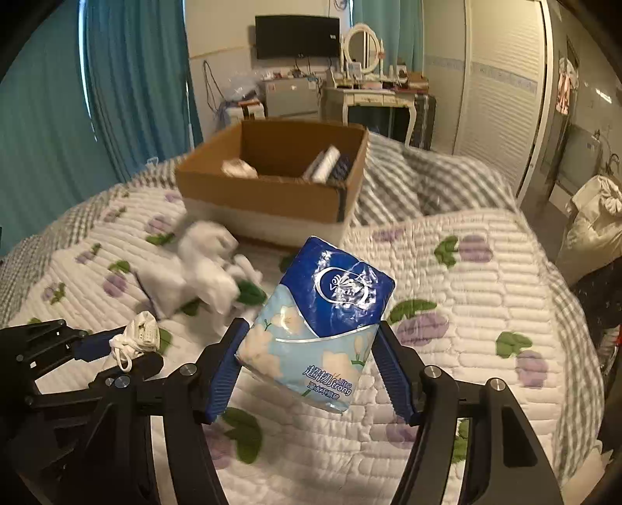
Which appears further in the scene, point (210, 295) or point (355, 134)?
point (355, 134)

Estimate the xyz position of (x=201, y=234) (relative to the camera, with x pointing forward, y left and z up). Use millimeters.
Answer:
(244, 120, 29)

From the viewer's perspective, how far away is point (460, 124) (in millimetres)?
1678

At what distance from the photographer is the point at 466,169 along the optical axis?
0.919 feet

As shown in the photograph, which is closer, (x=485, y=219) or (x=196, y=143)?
(x=485, y=219)

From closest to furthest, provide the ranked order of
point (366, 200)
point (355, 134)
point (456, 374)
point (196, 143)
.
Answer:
point (456, 374)
point (355, 134)
point (366, 200)
point (196, 143)

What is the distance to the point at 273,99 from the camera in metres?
1.411

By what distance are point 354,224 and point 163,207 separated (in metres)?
0.320

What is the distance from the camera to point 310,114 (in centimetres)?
160.4

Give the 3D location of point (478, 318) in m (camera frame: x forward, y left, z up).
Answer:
(0.174, -0.152, -0.052)

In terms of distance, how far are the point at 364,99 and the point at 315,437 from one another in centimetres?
205.0

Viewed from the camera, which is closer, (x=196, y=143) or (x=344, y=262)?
(x=344, y=262)

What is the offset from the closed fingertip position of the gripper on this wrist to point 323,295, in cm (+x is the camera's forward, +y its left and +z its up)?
(-2.4, -0.5, 2.1)

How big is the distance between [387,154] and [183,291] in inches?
17.01

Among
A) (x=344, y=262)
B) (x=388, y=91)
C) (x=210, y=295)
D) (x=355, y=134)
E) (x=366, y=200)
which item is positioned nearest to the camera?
(x=344, y=262)

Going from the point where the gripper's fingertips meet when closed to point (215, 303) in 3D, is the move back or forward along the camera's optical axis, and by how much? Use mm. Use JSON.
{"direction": "forward", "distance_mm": 59}

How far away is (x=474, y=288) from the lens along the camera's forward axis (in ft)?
0.650

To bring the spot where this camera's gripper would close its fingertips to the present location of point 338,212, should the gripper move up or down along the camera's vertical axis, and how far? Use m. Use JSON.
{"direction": "up", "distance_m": 0.085}

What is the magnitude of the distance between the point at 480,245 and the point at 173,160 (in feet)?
2.126

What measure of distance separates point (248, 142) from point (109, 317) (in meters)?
0.355

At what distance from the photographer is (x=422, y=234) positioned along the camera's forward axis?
27.7 cm

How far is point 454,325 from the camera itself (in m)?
0.176

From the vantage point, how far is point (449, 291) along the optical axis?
208 mm

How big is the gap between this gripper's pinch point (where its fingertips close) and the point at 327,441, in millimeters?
101

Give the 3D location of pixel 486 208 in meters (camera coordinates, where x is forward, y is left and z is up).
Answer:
(0.249, -0.232, 0.069)

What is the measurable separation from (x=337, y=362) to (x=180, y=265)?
8.48 inches

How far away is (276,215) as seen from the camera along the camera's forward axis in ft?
0.833
